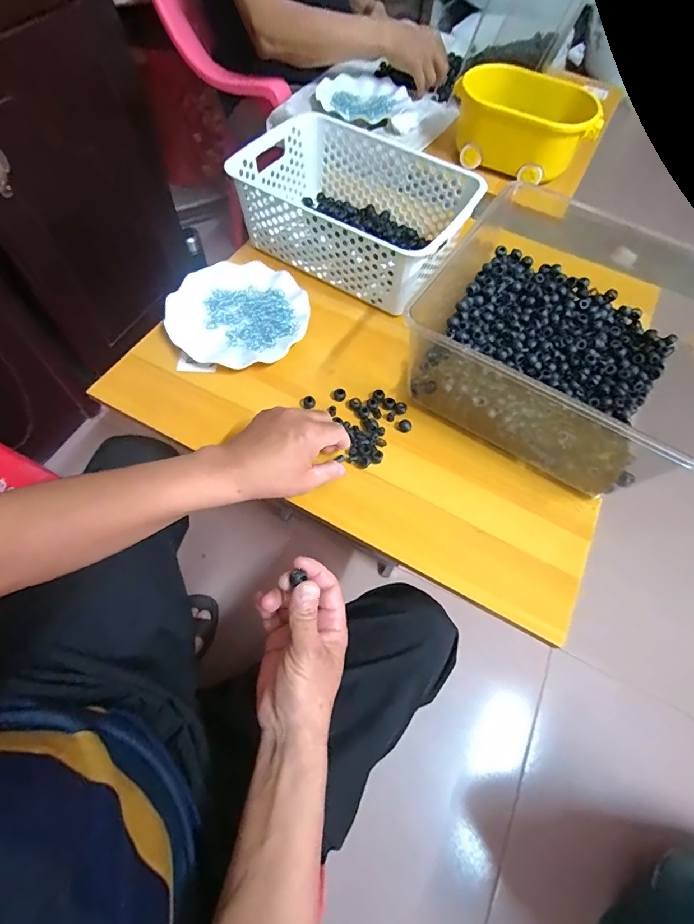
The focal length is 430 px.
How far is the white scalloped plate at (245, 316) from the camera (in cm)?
57.6
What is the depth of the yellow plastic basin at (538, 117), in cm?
75.4
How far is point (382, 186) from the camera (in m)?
0.563
